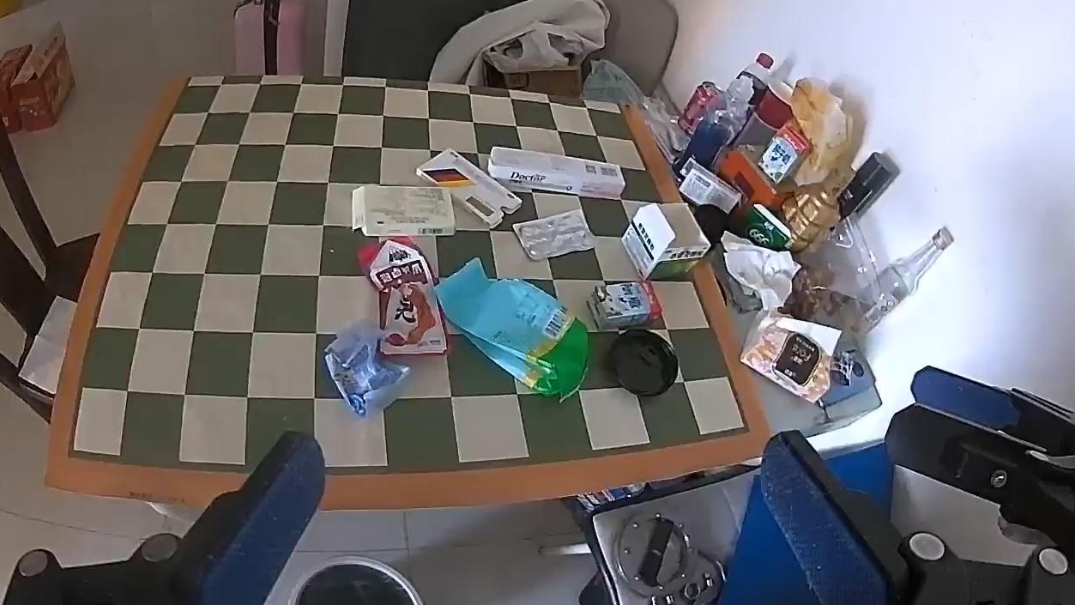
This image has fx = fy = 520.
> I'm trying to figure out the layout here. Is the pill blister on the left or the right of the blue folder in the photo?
Left.
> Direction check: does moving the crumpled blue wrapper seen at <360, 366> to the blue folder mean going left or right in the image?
Right.
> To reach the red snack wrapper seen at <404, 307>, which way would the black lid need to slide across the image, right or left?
Left.
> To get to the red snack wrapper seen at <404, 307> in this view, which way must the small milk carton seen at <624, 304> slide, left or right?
Left.
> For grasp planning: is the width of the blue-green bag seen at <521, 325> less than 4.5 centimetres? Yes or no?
No.
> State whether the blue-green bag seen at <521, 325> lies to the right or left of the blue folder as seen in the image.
Left.
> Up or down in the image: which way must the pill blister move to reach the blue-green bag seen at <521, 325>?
Down.
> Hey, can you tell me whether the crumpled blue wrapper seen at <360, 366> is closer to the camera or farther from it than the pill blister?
Closer.
